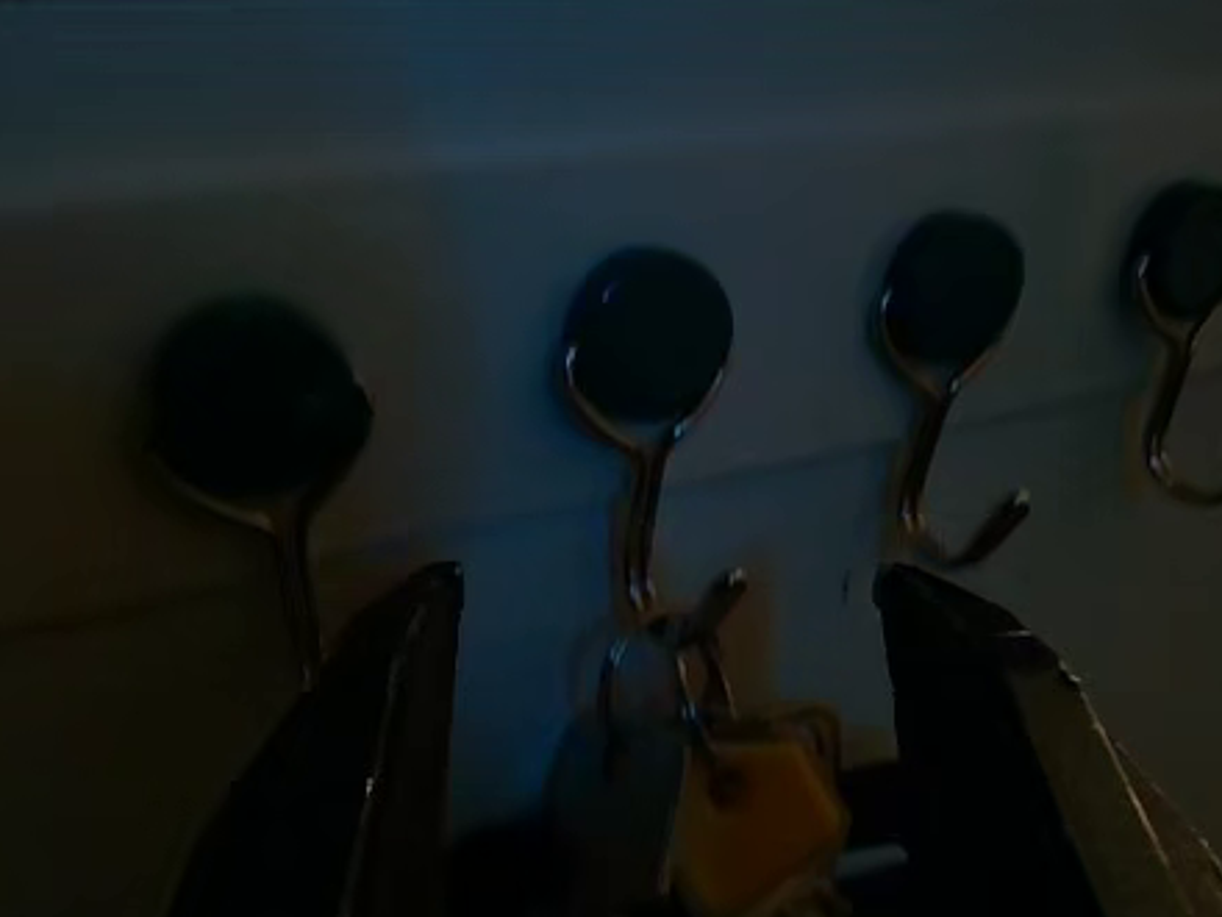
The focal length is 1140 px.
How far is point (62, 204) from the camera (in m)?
0.099
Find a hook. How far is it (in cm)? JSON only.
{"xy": [1192, 232], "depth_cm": 15.6}
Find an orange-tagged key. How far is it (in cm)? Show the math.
Position in the image: (762, 823)
Edges: (760, 743), (760, 915)
Size in the image = 915 − 743 = 172 px
Physical size ≈ 1.9 cm
Depth = focal length × physical size ÷ size in the image = 1140 × 1.9 ÷ 172 = 12.6 cm
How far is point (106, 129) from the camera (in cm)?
10.0
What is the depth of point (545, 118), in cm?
11.7
